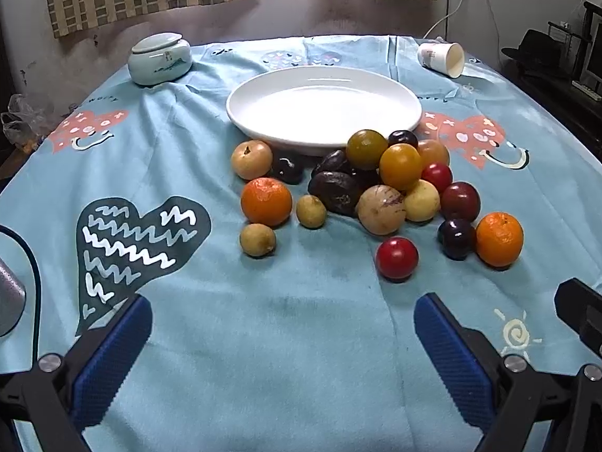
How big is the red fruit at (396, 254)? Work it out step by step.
Real size: about 3.2 cm
Edge pixels: (396, 237), (396, 280)
Apparent size = 280 - 237 = 43 px
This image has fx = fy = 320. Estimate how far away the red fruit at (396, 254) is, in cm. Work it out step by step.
Distance = focal length * real size / apparent size = 320 * 3.2 / 43 = 23.8 cm
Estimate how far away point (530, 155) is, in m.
0.334
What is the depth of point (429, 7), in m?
1.020
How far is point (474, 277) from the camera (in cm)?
22.2
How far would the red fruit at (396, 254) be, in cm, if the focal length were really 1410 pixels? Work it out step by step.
Distance = focal length * real size / apparent size = 1410 * 3.2 / 43 = 104.9 cm
